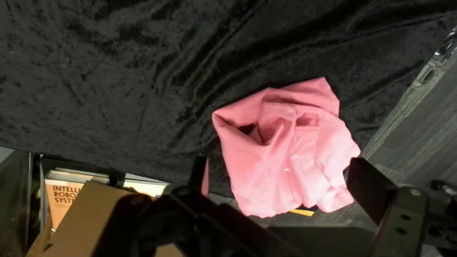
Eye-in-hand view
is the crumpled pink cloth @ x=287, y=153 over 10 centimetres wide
yes
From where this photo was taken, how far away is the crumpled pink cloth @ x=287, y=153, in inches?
12.4 inches
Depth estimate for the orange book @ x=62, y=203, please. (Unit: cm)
87.7 centimetres
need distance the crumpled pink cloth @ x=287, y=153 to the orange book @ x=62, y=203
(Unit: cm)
87.2 centimetres
